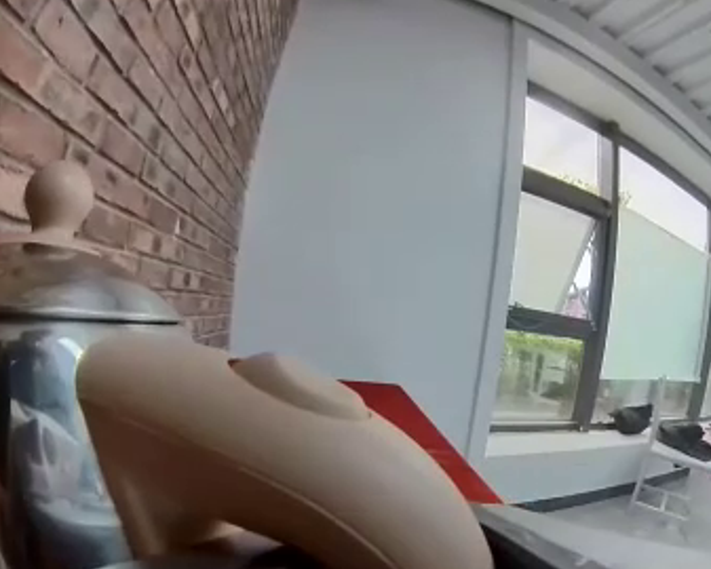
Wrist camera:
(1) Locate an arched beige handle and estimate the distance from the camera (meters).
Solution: (300, 464), 0.06 m
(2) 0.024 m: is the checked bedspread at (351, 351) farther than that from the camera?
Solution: can't see any checked bedspread
